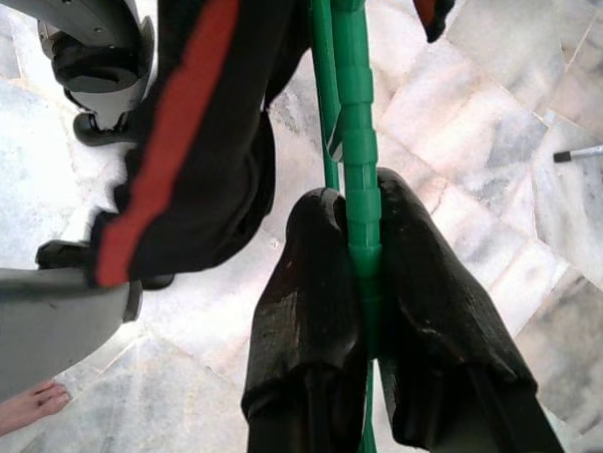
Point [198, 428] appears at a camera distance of 73.5cm.
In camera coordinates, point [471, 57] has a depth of 91.8cm.
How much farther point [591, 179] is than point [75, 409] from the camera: 28.9cm.
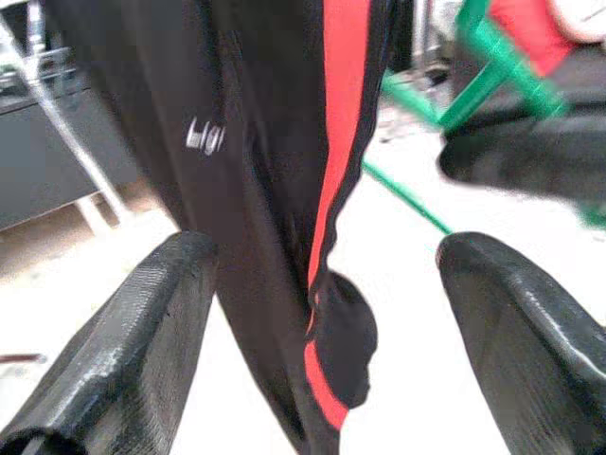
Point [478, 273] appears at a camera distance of 7.9cm.
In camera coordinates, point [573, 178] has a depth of 11.8cm.
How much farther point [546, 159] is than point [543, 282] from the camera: 5.1cm.
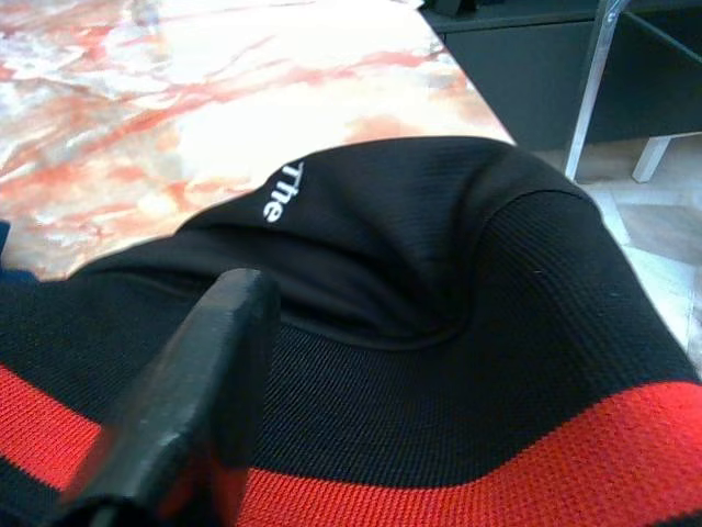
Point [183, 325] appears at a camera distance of 6.2cm.
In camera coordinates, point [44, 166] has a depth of 28.3cm.
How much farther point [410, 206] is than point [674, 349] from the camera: 5.2cm.
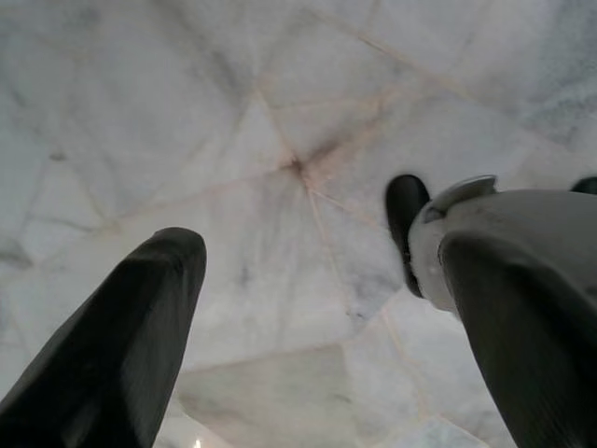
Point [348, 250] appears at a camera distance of 62.6cm.
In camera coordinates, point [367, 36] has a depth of 57.4cm.
